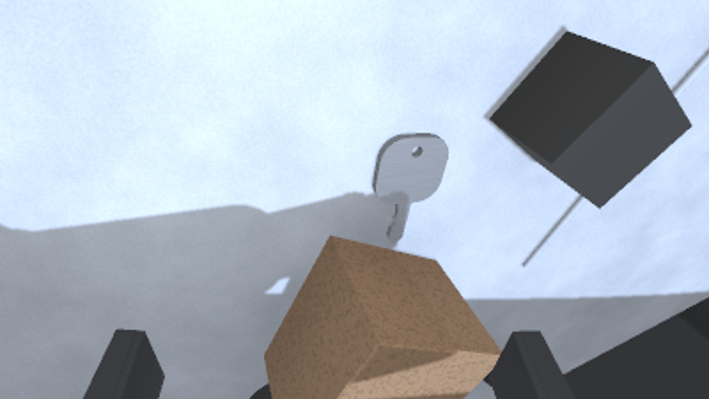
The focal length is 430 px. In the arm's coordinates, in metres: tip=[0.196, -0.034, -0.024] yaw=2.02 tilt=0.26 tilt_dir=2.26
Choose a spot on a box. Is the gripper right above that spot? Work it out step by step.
Box: pixel (371, 357)
Spot straight below the gripper: (286, 228)
Offset right in the picture ≈ 0.014 m
Offset up in the picture ≈ -0.011 m
Picture right, in the arm's axes = (cos(yaw), sin(yaw)) = (cos(2.02), sin(2.02)) = (-0.434, 0.901)
Picture up, in the arm's axes = (-sin(yaw), cos(yaw)) = (-0.901, -0.434)
Move = offset right * picture right + offset up * picture up = 0.014 * (-0.434, 0.901) + (-0.011) * (-0.901, -0.434) = (0.004, 0.017) m
Goal = tip + move = (0.196, -0.034) + (0.004, 0.017) = (0.200, -0.017) m
Distance to move = sqrt(0.004^2 + 0.017^2) = 0.017 m
Lined up (within 0.02 m)? 0.017 < 0.02, so yes
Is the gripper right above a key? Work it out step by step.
Key: pixel (408, 174)
Spot straight below the gripper: (286, 228)
Offset right in the picture ≈ 0.044 m
Offset up in the picture ≈ 0.019 m
Picture right, in the arm's axes = (cos(yaw), sin(yaw)) = (cos(2.02), sin(2.02)) = (-0.434, 0.901)
Picture up, in the arm's axes = (-sin(yaw), cos(yaw)) = (-0.901, -0.434)
Move = offset right * picture right + offset up * picture up = 0.044 * (-0.434, 0.901) + 0.019 * (-0.901, -0.434) = (-0.036, 0.031) m
Goal = tip + move = (0.196, -0.034) + (-0.036, 0.031) = (0.160, -0.003) m
Distance to move = sqrt((-0.036)^2 + 0.031^2) = 0.048 m
Lined up (within 0.02 m)? 0.048 >= 0.02, so no
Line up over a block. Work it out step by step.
Block: pixel (592, 116)
Spot straight below the gripper: (286, 228)
Offset right in the picture ≈ 0.083 m
Offset up in the picture ≈ 0.048 m
Picture right, in the arm's axes = (cos(yaw), sin(yaw)) = (cos(2.02), sin(2.02)) = (-0.434, 0.901)
Picture up, in the arm's axes = (-sin(yaw), cos(yaw)) = (-0.901, -0.434)
Move = offset right * picture right + offset up * picture up = 0.083 * (-0.434, 0.901) + 0.048 * (-0.901, -0.434) = (-0.079, 0.054) m
Goal = tip + move = (0.196, -0.034) + (-0.079, 0.054) = (0.117, 0.020) m
Distance to move = sqrt((-0.079)^2 + 0.054^2) = 0.096 m
Lined up to begin with (within 0.02 m)? 0.096 >= 0.02, so no
